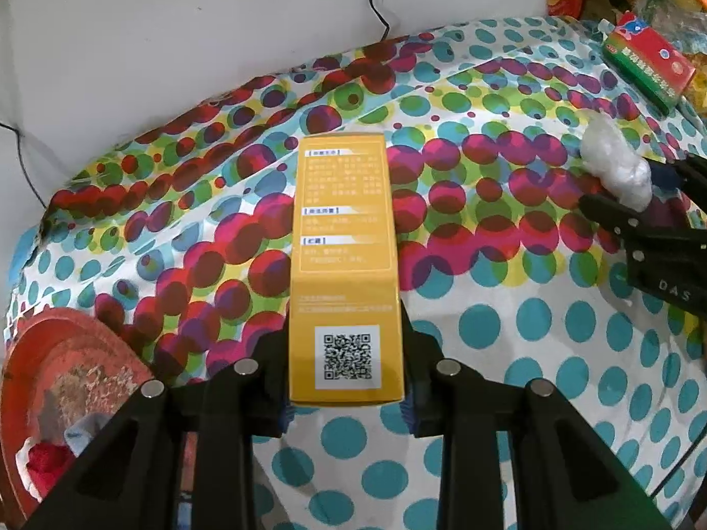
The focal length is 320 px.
Can the hand, opened 0.05m, get around the long yellow box? Reply YES or NO.
YES.
If I'm looking through this camera, how far away is the dotted tablecloth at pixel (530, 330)?
Approx. 0.146m.
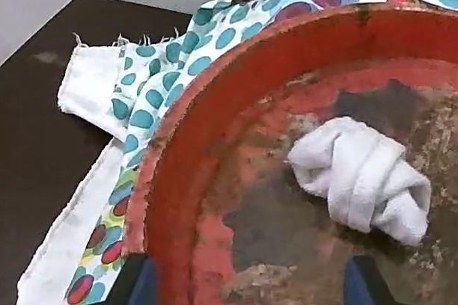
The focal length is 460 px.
Can the hand, opened 0.082m, get around the rolled white sock? Reply YES or NO.
YES.
If I'm looking through this camera, how far away is the worn round red tray?
Approx. 0.290m.
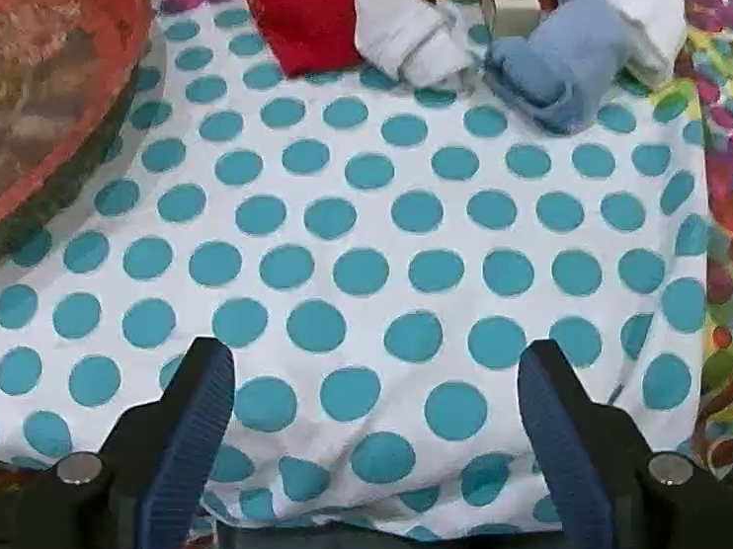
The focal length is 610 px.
Can the hand, opened 0.019m, get around the white sock at pixel (409, 32)? Reply YES or NO.
NO.
If I'm looking through this camera, how far away is the blue sock at pixel (559, 59)?
Approx. 0.311m.
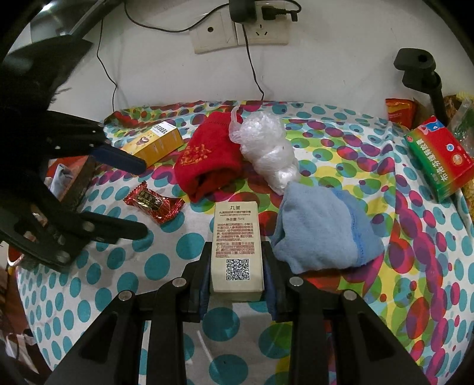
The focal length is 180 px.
If I'm looking through this camera, how far away is the red embroidered cloth at pixel (207, 160)?
Approx. 0.145m.
